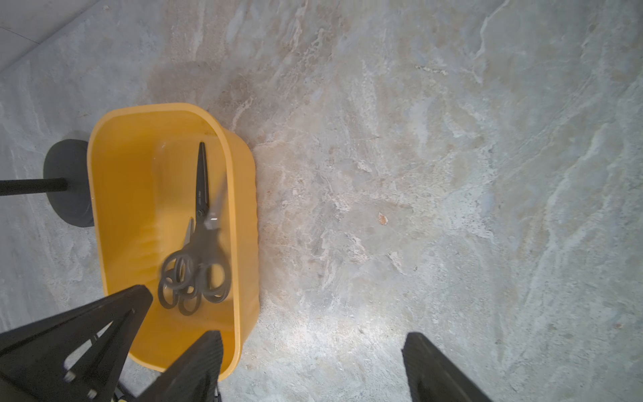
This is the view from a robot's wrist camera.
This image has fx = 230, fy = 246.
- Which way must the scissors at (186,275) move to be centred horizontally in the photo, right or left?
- right
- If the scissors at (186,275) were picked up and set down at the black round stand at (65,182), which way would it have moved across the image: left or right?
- left
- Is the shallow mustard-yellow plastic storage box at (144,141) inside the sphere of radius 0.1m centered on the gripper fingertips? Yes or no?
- no
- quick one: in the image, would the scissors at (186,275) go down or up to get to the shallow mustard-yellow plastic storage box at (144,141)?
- up
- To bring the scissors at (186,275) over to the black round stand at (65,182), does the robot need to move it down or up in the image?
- up
